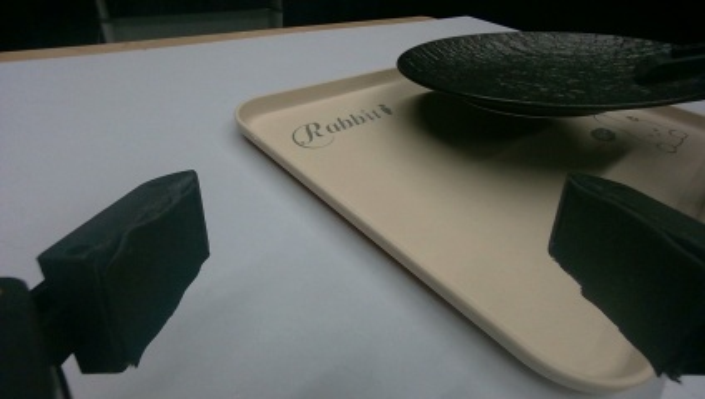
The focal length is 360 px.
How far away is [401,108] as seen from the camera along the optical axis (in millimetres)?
312

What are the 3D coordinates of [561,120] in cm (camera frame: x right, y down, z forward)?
(19.3, -7.3, 33.2)

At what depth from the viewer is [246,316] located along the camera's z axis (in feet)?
0.48

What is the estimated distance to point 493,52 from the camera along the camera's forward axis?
342 millimetres

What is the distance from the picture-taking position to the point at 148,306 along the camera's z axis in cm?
6.5

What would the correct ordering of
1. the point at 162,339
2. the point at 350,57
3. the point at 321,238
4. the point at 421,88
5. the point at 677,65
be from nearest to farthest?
the point at 162,339 → the point at 321,238 → the point at 677,65 → the point at 421,88 → the point at 350,57

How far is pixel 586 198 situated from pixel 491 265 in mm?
112

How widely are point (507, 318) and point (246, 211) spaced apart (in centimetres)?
13.9

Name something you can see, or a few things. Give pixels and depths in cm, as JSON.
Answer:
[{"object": "plate", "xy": [541, 70], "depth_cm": 31.4}, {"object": "tray", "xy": [433, 216], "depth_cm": 20.5}]

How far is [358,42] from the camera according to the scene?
0.47m

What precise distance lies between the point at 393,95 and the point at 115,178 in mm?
231

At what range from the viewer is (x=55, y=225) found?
0.17m

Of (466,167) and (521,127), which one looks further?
(521,127)

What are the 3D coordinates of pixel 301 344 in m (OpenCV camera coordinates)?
(-0.020, 0.056, 0.139)

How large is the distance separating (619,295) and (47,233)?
0.22 m

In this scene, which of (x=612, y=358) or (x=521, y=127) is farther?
(x=521, y=127)

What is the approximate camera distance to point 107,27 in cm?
137.8

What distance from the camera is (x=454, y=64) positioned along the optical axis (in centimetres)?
32.7
